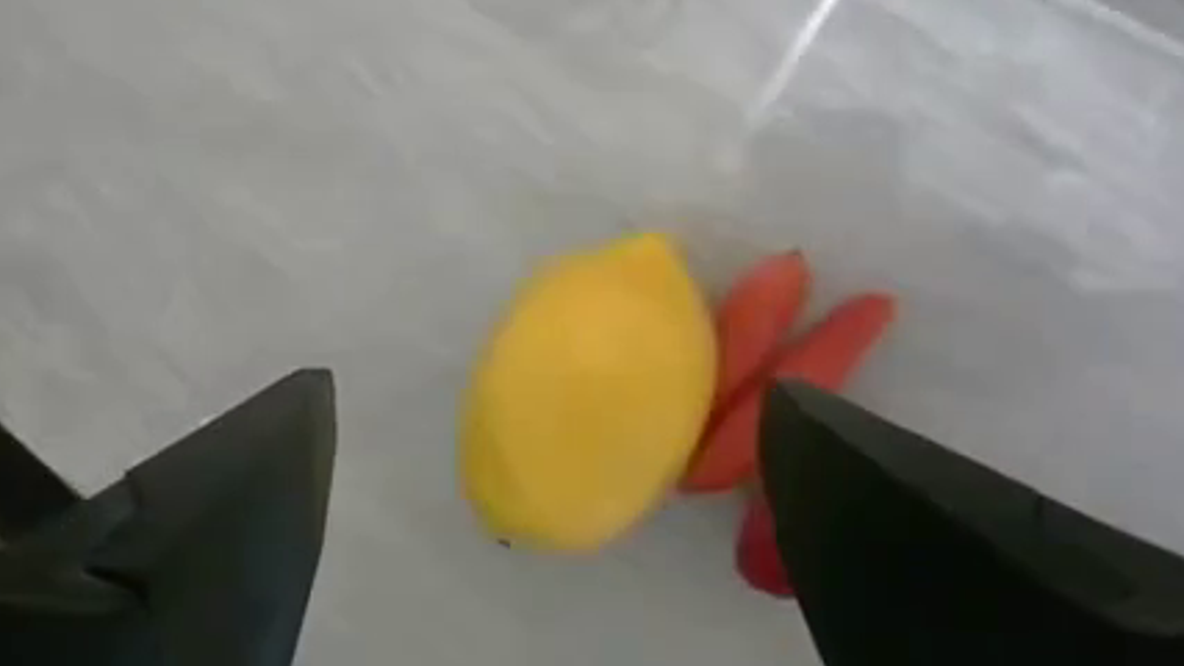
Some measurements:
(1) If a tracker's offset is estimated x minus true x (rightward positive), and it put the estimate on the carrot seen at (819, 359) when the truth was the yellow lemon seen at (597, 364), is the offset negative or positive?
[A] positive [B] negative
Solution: A
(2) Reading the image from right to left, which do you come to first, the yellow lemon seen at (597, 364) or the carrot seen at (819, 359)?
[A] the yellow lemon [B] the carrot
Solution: B
